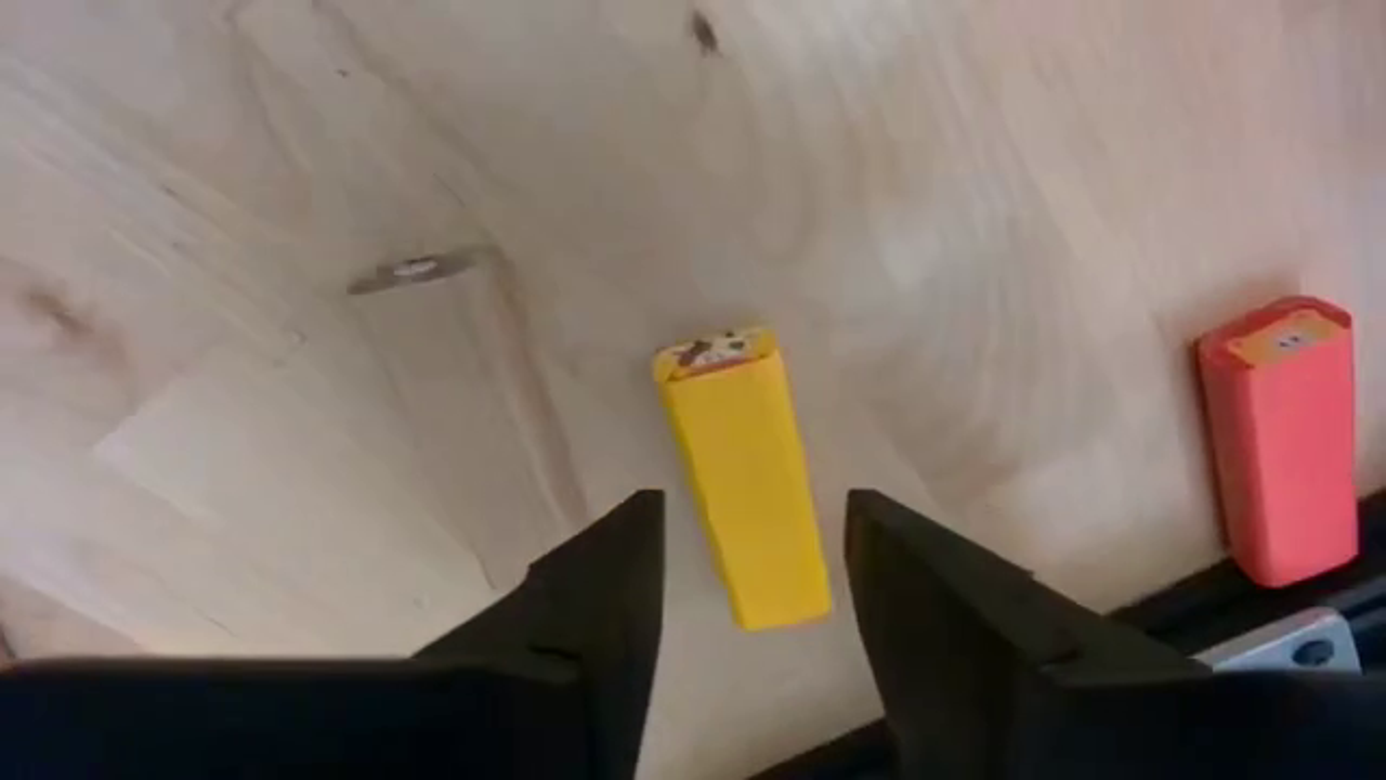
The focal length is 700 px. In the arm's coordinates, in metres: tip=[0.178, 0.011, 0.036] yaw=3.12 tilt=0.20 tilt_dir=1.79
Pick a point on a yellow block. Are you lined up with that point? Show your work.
Yellow block: at (746, 477)
Where the gripper would land: (746, 416)
Offset right in the image ~ 0.000 m
Offset up in the image ~ -0.015 m
Image right, in the arm's axes = (cos(yaw), sin(yaw)) = (cos(3.12), sin(3.12)) = (-1.000, 0.022)
Image up, in the arm's axes = (-sin(yaw), cos(yaw)) = (-0.022, -1.000)
Move = offset right * image right + offset up * image up = 0.000 * (-1.000, 0.022) + (-0.015) * (-0.022, -1.000) = (0.000, 0.015) m
Target = tip + move = (0.178, 0.011) + (0.000, 0.015) = (0.178, 0.026) m
Distance to move = sqrt(0.000**2 + 0.015**2) = 0.015 m
Lined up (within 0.02 m)? 0.015 < 0.02, so yes
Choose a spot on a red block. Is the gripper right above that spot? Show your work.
Red block: at (1278, 434)
Where the gripper would land: (746, 416)
Offset right in the image ~ 0.115 m
Offset up in the image ~ -0.013 m
Image right, in the arm's axes = (cos(yaw), sin(yaw)) = (cos(3.12), sin(3.12)) = (-1.000, 0.022)
Image up, in the arm's axes = (-sin(yaw), cos(yaw)) = (-0.022, -1.000)
Move = offset right * image right + offset up * image up = 0.115 * (-1.000, 0.022) + (-0.013) * (-0.022, -1.000) = (-0.115, 0.016) m
Target = tip + move = (0.178, 0.011) + (-0.115, 0.016) = (0.063, 0.027) m
Distance to move = sqrt((-0.115)**2 + 0.016**2) = 0.116 m
Lined up (within 0.02 m)? 0.116 >= 0.02, so no
